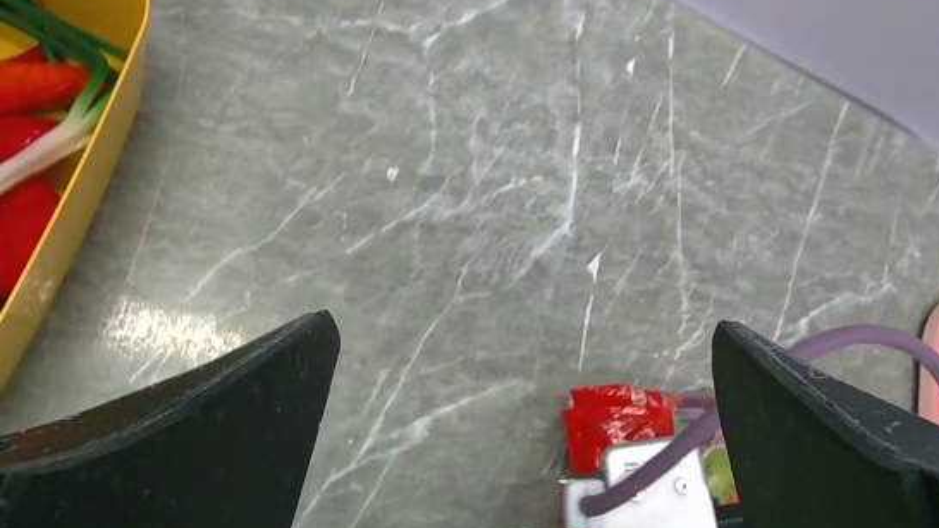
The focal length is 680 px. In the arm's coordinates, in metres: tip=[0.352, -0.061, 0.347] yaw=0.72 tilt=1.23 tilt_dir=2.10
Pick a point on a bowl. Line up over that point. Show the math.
Bowl: at (112, 110)
Spot straight below the gripper: (298, 412)
Offset right in the picture: about -0.118 m
Offset up in the picture: about 0.134 m
Picture right, in the arm's axes = (cos(yaw), sin(yaw)) = (cos(0.72), sin(0.72)) = (0.752, 0.659)
Picture up, in the arm's axes = (-sin(yaw), cos(yaw)) = (-0.659, 0.752)
Move = offset right * picture right + offset up * picture up = -0.118 * (0.752, 0.659) + 0.134 * (-0.659, 0.752) = (-0.177, 0.023) m
Target = tip + move = (0.352, -0.061) + (-0.177, 0.023) = (0.175, -0.038) m
Distance to move = sqrt((-0.177)^2 + 0.023^2) = 0.178 m
Lined up before the move (within 0.02 m)? 0.178 >= 0.02, so no
